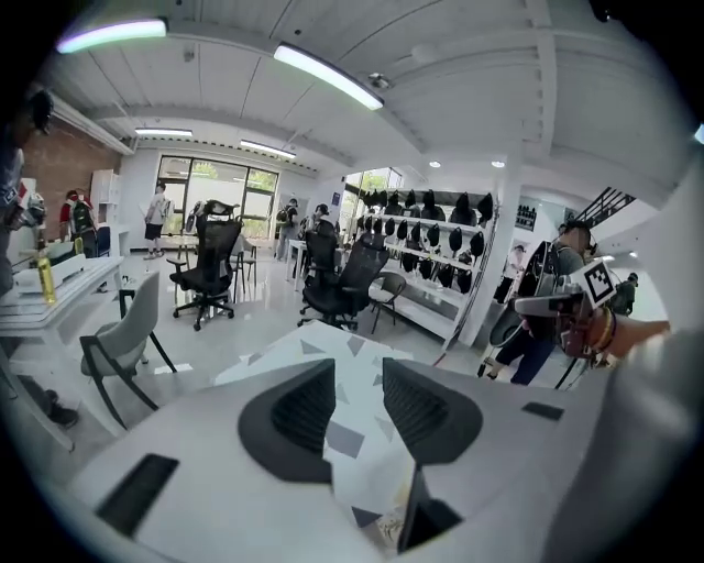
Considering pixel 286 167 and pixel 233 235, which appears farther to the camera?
pixel 286 167

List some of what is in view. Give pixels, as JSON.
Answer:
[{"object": "tablecloth", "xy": [342, 434]}]

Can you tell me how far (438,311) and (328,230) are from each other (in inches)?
80.33

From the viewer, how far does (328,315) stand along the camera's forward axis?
133.1cm

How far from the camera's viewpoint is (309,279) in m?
1.894

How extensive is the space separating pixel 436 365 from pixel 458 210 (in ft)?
5.669

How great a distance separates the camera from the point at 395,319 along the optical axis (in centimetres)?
235.5

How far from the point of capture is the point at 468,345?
1.968 meters

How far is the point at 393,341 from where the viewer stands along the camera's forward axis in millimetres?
1829

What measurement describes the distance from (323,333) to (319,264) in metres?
1.273

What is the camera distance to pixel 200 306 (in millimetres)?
1340

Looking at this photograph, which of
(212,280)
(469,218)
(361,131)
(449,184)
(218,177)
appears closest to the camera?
(212,280)

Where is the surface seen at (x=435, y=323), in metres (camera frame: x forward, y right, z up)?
(2.067, 1.076, -0.598)

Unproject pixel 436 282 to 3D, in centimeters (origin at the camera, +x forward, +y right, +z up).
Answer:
(211.9, 110.0, -3.4)

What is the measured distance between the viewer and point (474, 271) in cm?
153.9

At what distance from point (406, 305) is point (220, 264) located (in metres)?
2.445

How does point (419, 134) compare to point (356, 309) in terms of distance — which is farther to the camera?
point (419, 134)

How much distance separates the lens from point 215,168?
3002 mm
